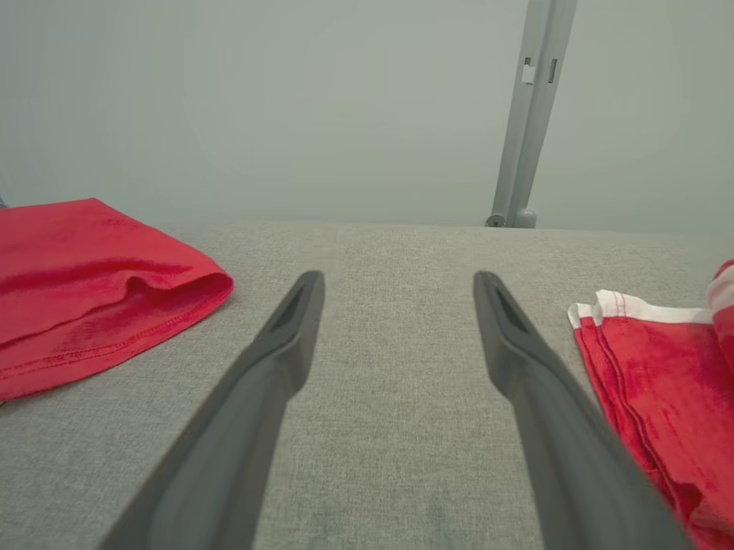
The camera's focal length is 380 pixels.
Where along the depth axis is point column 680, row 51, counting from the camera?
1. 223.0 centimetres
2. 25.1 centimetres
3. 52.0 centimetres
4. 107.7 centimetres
3
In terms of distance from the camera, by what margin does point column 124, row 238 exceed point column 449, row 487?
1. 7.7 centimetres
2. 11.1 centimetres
2
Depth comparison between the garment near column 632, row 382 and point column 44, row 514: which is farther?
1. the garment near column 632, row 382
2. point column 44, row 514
1
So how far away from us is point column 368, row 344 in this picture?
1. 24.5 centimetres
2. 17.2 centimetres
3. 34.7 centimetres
1
